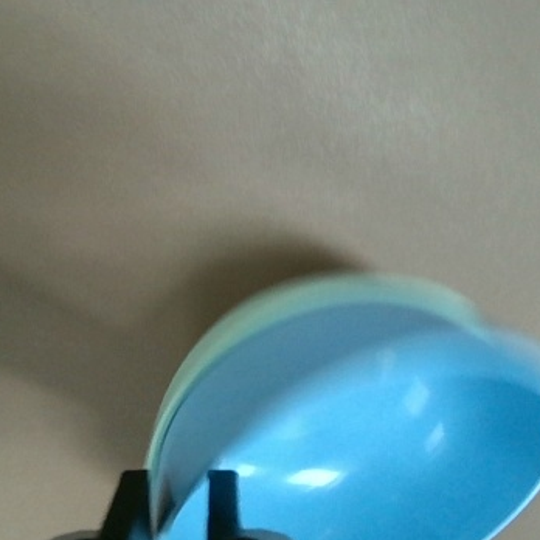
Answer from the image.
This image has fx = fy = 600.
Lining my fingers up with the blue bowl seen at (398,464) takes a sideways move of 83 mm right.
